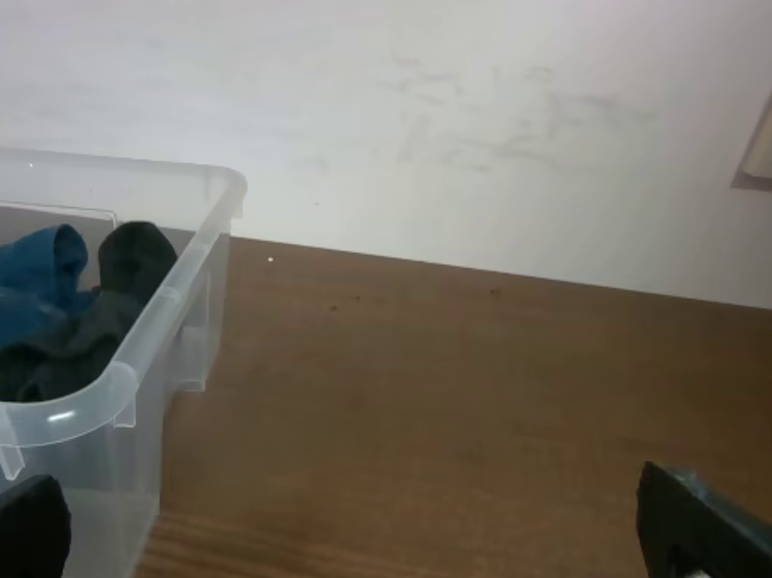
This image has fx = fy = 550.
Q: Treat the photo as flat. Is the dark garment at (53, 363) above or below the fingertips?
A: above
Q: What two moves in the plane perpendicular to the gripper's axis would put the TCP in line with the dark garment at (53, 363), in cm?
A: 12.3 cm to the left and 5.4 cm down
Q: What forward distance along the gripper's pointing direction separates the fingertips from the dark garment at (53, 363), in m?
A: 0.136 m
